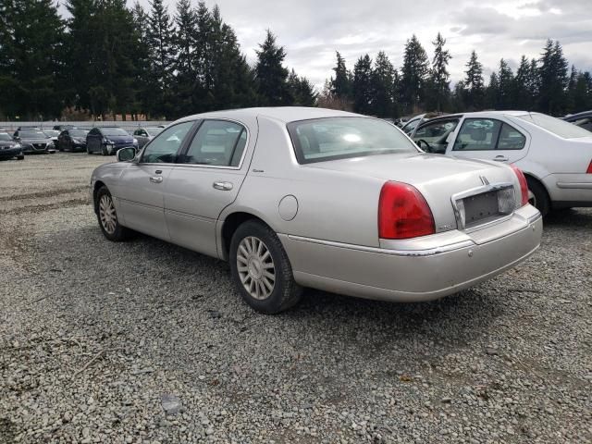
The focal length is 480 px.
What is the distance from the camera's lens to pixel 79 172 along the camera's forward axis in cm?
1558

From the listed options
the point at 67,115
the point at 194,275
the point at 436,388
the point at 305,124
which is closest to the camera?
the point at 436,388

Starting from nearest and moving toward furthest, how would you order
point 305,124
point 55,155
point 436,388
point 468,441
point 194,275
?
1. point 468,441
2. point 436,388
3. point 305,124
4. point 194,275
5. point 55,155

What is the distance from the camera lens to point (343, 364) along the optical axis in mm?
2975

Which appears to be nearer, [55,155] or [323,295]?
[323,295]

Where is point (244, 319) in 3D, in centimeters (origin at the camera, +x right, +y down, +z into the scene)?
(-39, 74, 364)

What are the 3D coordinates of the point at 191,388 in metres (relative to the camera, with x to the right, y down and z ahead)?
(-0.59, 0.95, 2.76)

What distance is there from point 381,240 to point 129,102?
65412mm

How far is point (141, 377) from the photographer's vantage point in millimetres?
2865

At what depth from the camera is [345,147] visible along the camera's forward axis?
3742 mm

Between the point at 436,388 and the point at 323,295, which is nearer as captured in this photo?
the point at 436,388

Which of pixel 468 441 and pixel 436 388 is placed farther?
pixel 436 388

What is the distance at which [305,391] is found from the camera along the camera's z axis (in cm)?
271

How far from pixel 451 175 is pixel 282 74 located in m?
64.9

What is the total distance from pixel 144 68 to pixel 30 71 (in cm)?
1381

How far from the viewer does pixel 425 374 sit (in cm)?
283

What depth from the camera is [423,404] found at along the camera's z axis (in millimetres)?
2551

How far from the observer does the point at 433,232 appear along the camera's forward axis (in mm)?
2926

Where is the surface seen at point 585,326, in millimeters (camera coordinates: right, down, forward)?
(2019, 727, 3377)

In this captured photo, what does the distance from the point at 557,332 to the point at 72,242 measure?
5.37 metres

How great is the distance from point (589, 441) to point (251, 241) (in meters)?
2.40

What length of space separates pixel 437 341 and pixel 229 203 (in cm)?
181

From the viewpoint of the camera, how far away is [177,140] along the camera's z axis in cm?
474
